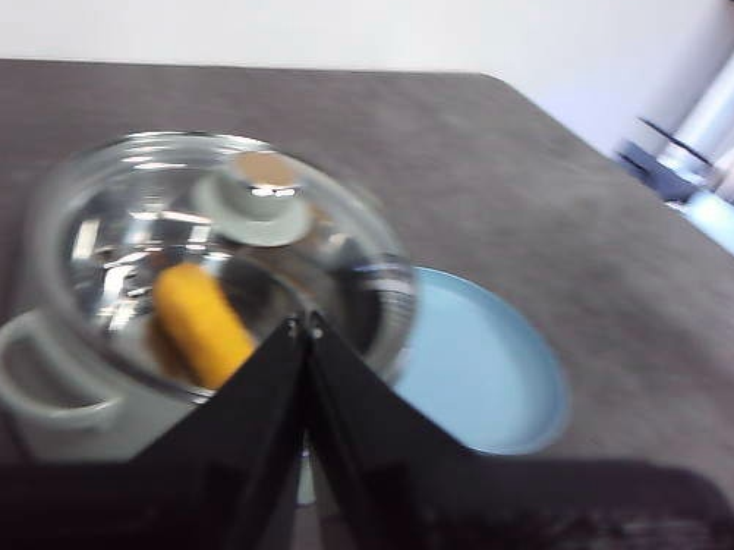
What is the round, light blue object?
It looks like a plate.
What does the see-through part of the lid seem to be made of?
Clear glass
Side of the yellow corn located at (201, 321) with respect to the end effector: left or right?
left
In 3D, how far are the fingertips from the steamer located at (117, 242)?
34.7 cm
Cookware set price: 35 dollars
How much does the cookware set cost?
The cookware set costs 35 dollars.
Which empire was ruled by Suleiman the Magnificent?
The Ottoman Empire
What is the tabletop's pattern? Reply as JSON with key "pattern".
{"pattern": "mottled"}
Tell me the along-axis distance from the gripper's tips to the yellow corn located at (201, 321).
27.3 cm
